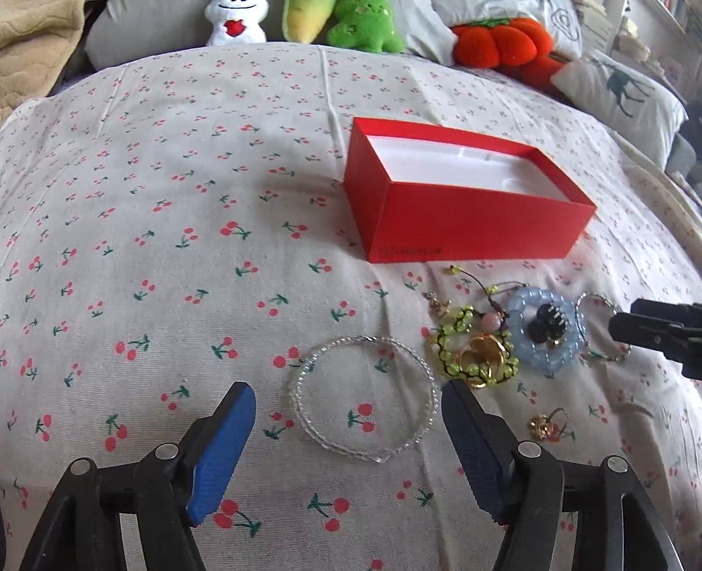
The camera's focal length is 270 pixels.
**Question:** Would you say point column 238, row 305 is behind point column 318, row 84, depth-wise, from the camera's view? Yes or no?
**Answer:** no

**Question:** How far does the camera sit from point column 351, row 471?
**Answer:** ~5 in

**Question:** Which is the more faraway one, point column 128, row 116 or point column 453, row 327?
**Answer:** point column 128, row 116

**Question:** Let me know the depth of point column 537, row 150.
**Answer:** ~10 in

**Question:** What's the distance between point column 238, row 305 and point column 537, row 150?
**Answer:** ~11 in

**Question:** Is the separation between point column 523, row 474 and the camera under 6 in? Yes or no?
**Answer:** yes

